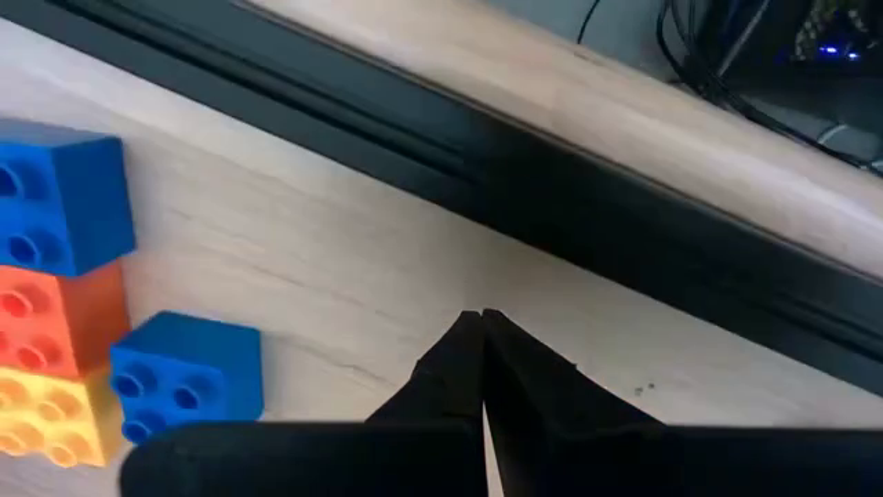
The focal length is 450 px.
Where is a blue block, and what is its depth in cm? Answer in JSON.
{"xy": [186, 373], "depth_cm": 11.8}
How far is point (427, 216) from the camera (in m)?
0.11
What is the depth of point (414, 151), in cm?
9.8
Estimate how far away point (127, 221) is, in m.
0.12
